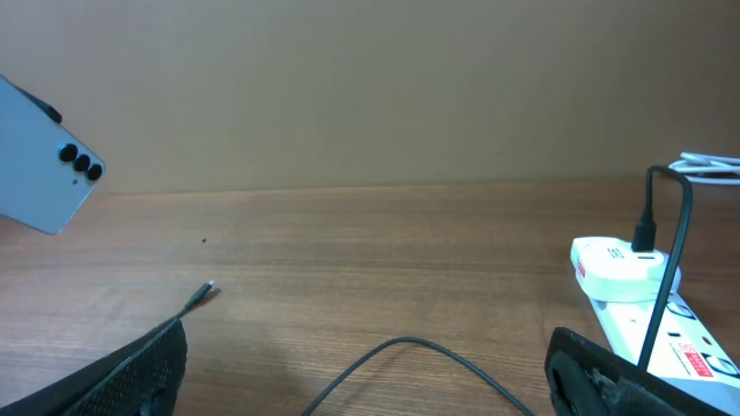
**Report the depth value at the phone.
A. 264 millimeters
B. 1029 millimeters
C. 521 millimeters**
A

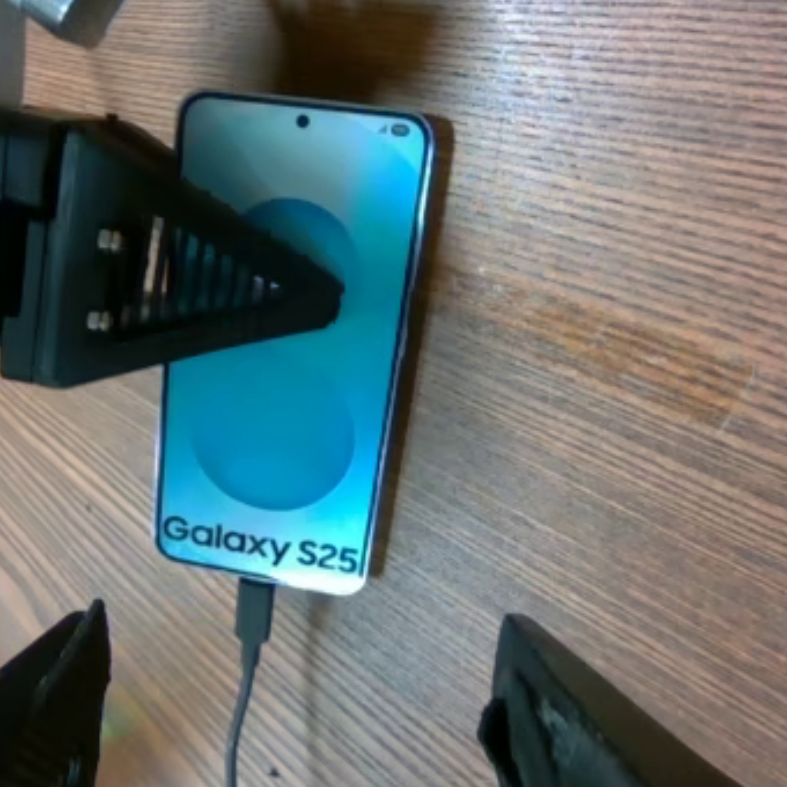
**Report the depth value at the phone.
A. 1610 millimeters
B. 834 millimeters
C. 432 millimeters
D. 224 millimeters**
D

